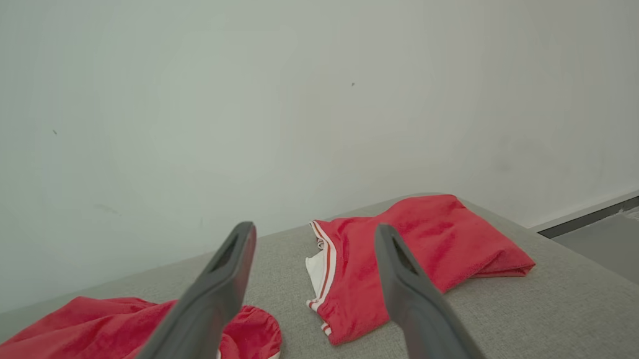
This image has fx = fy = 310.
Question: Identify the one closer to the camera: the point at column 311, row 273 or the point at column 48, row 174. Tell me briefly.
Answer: The point at column 311, row 273, I think.

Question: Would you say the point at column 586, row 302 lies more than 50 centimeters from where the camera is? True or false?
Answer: False

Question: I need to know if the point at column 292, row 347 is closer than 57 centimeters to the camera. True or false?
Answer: True

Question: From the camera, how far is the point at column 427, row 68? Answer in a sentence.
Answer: The point at column 427, row 68 sits about 62.2 centimeters away.

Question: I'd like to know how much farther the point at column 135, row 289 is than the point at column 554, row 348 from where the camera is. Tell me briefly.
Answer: Around 20.3 centimeters, I think.

